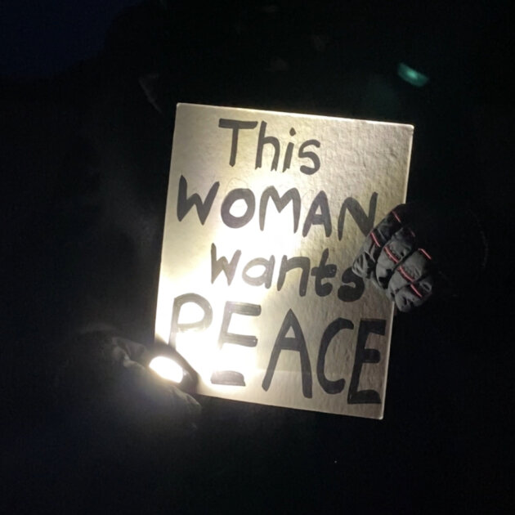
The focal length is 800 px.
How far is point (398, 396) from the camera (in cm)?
103.5
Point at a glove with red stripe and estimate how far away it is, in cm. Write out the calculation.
Pixel: (423, 253)
Endpoints: (352, 269), (485, 242)
Size in pixels = √((485 − 352)² + (269 − 242)²) = 136 px
Physical size ≈ 16.2 cm
Depth = focal length × physical size / size in pixels = 800 × 16.2 / 136 = 95.3 cm
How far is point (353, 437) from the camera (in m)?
1.046
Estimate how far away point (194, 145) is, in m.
1.044
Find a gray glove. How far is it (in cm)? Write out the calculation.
Pixel: (122, 386)
Endpoints: (60, 359), (197, 418)
Size in pixels = √((197 − 60)² + (418 − 359)²) = 149 px
Physical size ≈ 19.6 cm
Depth = focal length × physical size / size in pixels = 800 × 19.6 / 149 = 105.2 cm
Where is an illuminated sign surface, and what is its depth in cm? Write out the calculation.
Pixel: (279, 254)
Endpoints: (269, 111), (288, 405)
Size in pixels = √((288 − 269)² + (405 − 111)²) = 295 px
Physical size ≈ 38.1 cm
Depth = focal length × physical size / size in pixels = 800 × 38.1 / 295 = 103.3 cm
